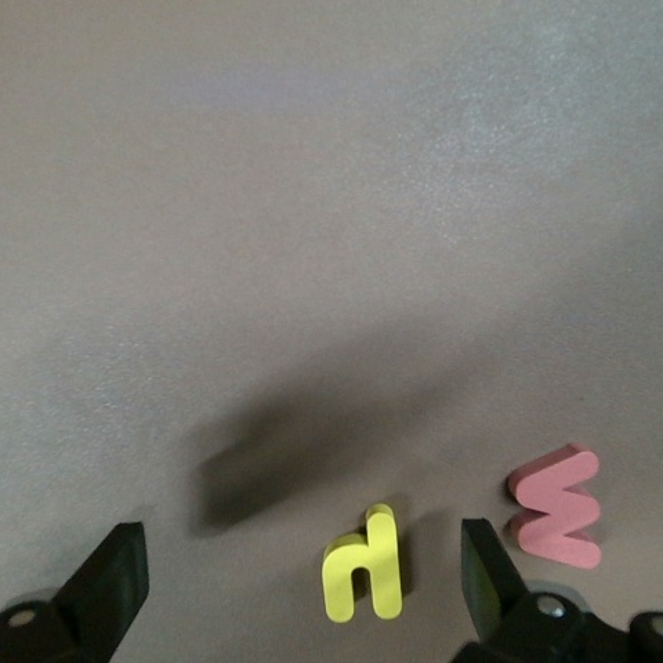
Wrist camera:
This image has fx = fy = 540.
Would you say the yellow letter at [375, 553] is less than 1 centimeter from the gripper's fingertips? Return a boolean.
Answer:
False
